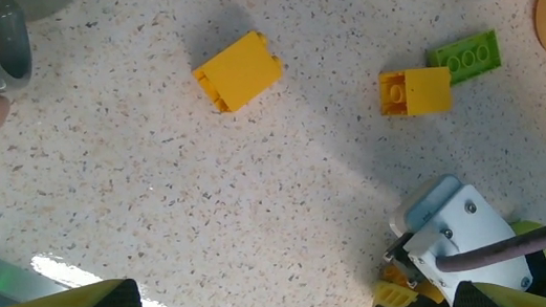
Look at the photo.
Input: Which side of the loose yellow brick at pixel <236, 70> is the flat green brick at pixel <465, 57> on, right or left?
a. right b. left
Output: a
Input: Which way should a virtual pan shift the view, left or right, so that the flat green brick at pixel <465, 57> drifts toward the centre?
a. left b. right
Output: b
